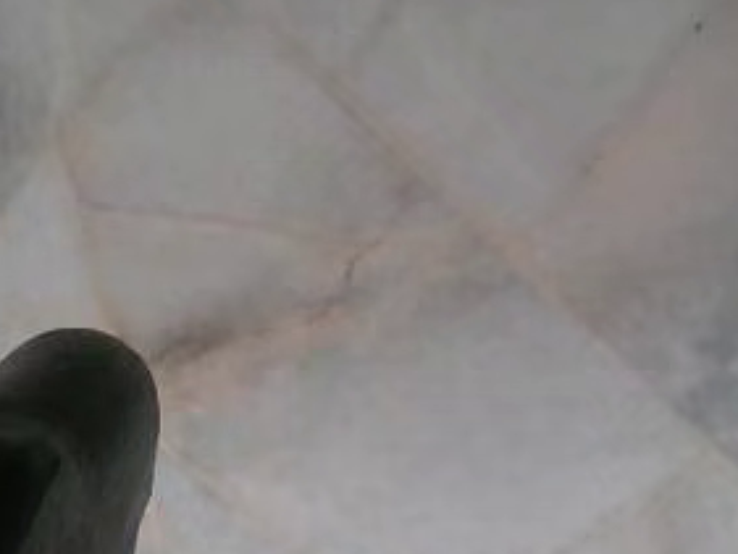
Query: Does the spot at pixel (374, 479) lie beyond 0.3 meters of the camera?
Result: yes
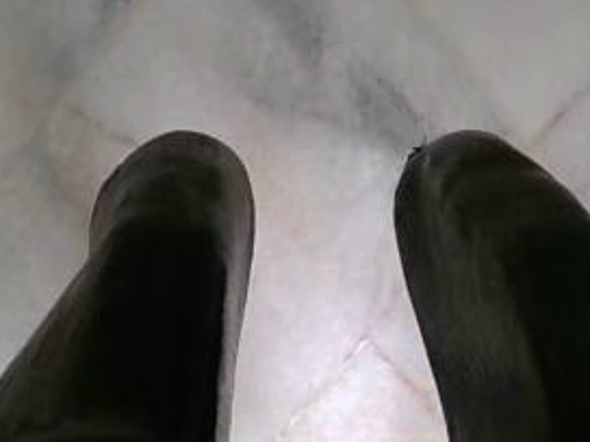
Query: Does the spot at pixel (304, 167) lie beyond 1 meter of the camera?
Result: no
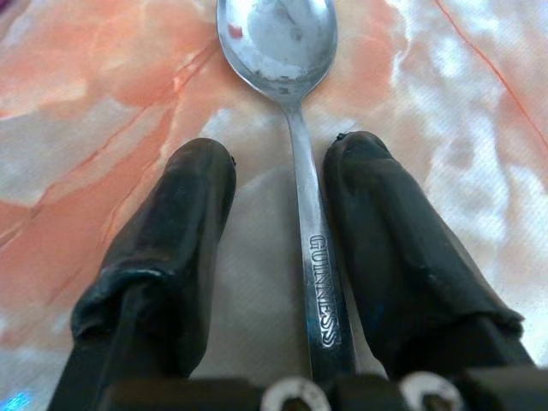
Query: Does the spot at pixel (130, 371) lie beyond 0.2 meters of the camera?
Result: no
